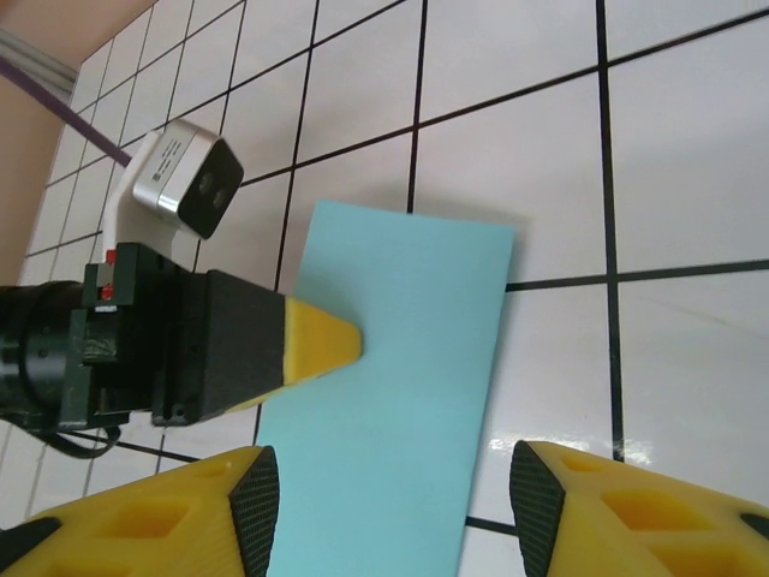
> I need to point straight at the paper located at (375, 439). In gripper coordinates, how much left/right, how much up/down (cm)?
Left 0.6 cm, down 8.6 cm.
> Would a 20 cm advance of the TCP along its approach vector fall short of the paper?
No.
